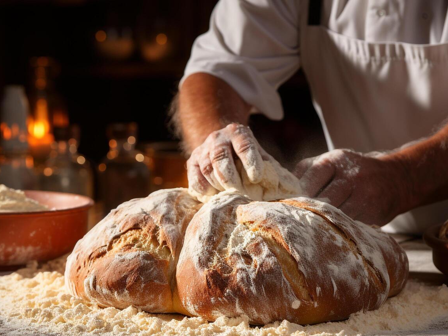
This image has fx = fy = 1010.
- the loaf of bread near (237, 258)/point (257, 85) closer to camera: loaf of bread near (237, 258)
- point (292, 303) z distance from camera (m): 1.0
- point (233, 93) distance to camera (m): 1.5
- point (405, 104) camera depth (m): 1.5
